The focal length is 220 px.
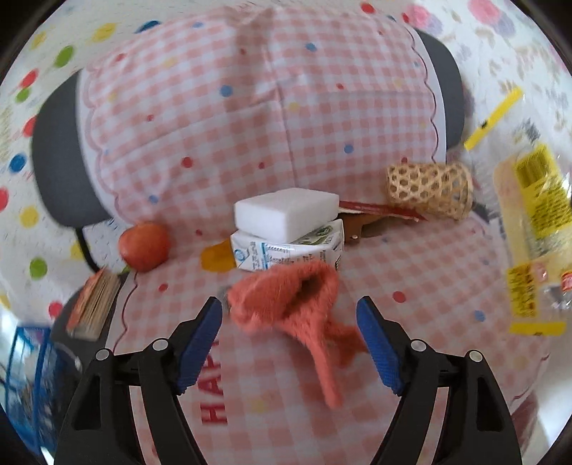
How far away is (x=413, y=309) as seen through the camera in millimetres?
180

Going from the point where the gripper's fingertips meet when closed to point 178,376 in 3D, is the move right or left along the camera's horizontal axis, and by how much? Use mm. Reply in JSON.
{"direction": "left", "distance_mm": 37}

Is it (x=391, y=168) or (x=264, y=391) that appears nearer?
(x=264, y=391)

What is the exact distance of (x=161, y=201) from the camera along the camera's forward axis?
0.27 metres

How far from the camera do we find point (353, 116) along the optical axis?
0.861 ft

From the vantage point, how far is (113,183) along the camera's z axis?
0.23 meters

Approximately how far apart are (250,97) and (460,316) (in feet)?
1.10

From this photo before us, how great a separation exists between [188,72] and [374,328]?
0.30 meters

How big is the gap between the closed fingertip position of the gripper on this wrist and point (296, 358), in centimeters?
6.0

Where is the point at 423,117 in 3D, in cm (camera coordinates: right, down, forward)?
(23.0, -21.5, 27.6)

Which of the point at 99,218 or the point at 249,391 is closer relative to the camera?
the point at 249,391

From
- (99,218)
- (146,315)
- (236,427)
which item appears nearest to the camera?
(236,427)

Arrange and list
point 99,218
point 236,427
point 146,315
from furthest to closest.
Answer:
point 99,218
point 146,315
point 236,427

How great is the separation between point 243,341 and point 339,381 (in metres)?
0.09

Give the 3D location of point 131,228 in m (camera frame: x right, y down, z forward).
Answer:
(-0.229, -0.023, 0.263)

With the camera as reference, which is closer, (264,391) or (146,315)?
(264,391)

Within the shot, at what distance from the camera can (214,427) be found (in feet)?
0.38

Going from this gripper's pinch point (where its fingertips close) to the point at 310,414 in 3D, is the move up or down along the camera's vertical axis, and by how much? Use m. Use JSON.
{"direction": "down", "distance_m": 0.083}

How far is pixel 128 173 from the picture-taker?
0.23 meters

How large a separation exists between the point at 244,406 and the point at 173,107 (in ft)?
1.01

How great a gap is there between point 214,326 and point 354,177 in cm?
30.0

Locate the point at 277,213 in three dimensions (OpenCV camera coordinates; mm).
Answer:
(-9, -26, 186)

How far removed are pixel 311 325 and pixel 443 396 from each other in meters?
0.13

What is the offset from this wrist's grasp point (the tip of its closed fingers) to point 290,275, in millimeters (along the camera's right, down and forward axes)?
(2, -14, 13)

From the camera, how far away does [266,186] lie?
0.29 m

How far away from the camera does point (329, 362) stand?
11.7cm

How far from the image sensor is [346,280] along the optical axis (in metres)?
0.21
